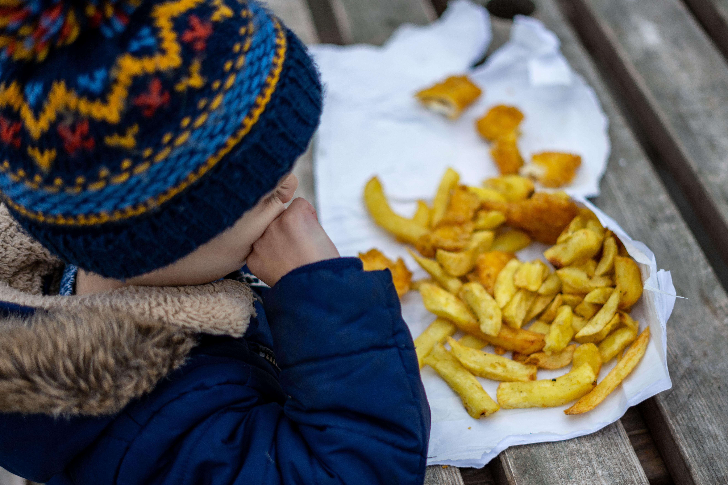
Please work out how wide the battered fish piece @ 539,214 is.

A grasp on the battered fish piece @ 539,214 requires a jaw opening of about 3.8 centimetres.

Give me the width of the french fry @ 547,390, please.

The width of the french fry @ 547,390 is 1.9 centimetres.

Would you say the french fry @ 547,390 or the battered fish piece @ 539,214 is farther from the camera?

Of the french fry @ 547,390 and the battered fish piece @ 539,214, the one sitting further away is the battered fish piece.

